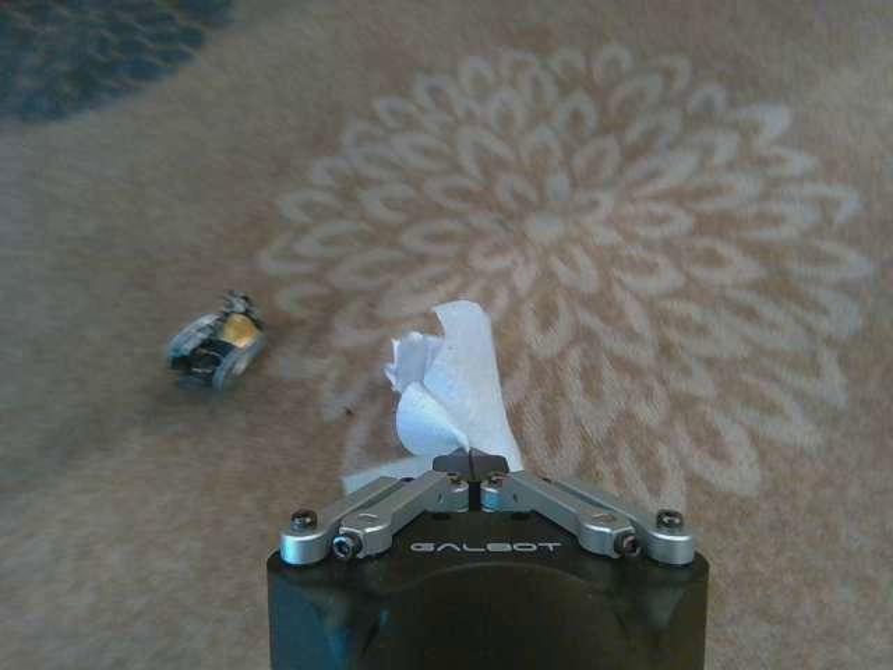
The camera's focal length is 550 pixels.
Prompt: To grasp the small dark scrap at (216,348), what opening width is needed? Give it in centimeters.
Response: The breadth of the small dark scrap at (216,348) is about 7 centimeters.

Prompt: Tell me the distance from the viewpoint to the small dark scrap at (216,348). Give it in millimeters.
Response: Relative to the camera, the small dark scrap at (216,348) sits at a depth of 352 millimeters.

